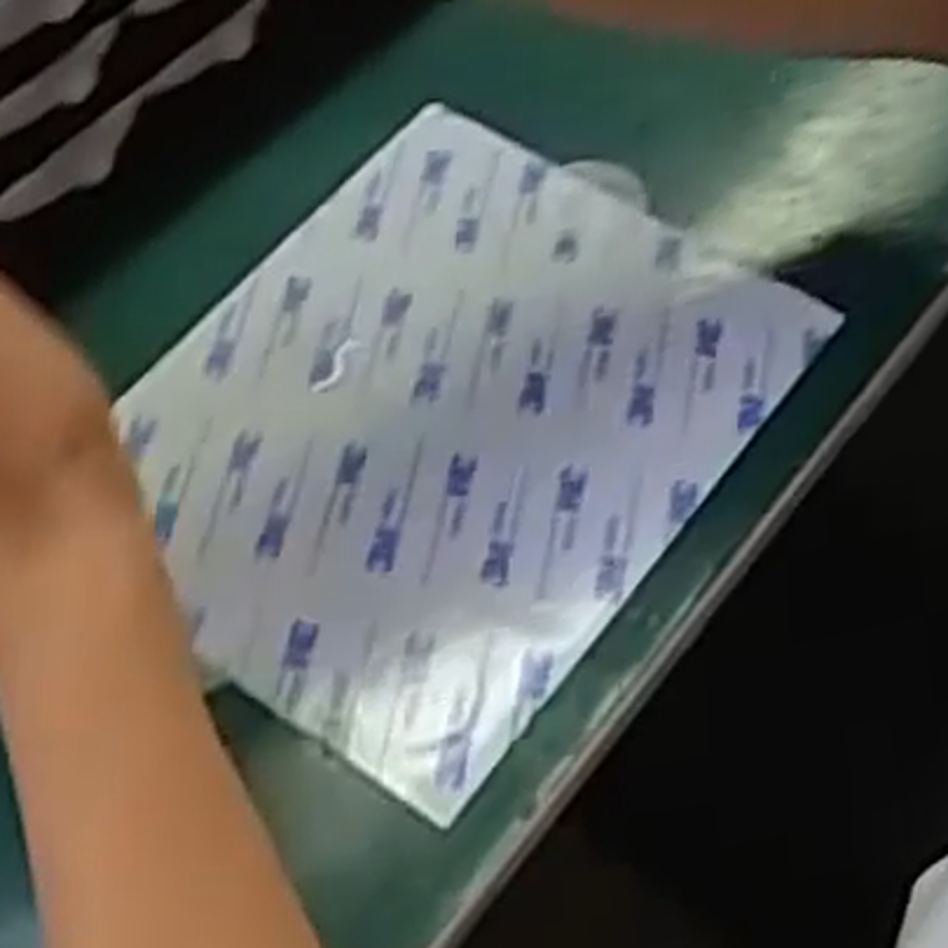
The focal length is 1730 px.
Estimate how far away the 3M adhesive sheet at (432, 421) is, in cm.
43.2
